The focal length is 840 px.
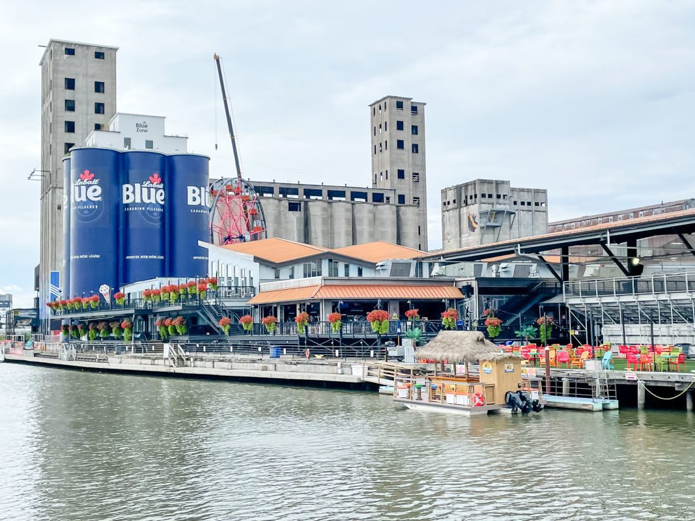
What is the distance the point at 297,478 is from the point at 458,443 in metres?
7.80

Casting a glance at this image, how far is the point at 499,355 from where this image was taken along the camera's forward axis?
129 ft

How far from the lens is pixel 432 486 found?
25.8 metres

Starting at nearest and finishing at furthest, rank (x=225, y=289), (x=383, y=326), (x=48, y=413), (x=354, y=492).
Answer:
(x=354, y=492), (x=48, y=413), (x=383, y=326), (x=225, y=289)

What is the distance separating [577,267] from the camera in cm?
6889

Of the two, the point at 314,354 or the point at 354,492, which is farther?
the point at 314,354

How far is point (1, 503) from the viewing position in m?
25.6

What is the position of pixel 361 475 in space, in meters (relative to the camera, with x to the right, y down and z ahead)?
(0.47, 7.06, 27.60)

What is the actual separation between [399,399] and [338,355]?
15.0m

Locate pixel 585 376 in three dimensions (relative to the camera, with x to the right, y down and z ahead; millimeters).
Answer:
(11892, 5770, 41722)

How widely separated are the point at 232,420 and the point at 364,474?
1451 cm

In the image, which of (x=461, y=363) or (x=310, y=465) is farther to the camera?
(x=461, y=363)

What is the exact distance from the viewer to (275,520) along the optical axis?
890 inches

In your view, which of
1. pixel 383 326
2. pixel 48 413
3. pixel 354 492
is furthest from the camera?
pixel 383 326

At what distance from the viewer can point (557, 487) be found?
991 inches

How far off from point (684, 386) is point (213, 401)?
2582cm

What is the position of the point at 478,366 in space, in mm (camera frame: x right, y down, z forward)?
(6980, 5646, 44675)

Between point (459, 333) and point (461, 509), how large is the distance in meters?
19.4

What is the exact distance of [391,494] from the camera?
2506 cm

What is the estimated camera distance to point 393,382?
4762 cm

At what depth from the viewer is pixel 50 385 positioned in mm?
66694

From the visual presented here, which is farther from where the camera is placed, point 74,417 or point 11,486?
point 74,417

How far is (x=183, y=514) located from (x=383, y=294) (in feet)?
142
